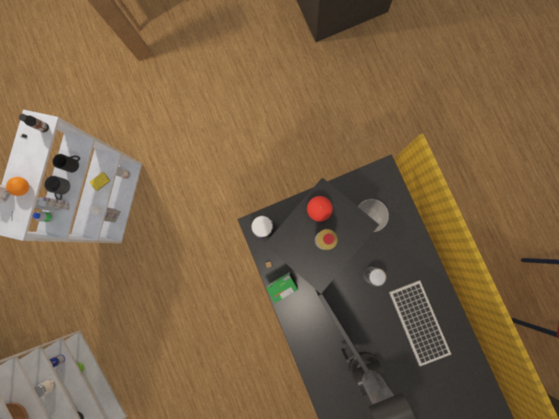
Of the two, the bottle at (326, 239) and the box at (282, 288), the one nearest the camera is the bottle.
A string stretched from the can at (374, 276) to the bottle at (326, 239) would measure 49cm.
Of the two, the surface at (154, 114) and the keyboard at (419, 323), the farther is the surface at (154, 114).
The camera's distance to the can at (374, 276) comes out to 143cm.
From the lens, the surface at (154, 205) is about 258cm away.
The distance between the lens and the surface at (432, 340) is 149cm.
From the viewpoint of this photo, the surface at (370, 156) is 254cm away.
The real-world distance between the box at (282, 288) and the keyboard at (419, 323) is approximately 57cm.
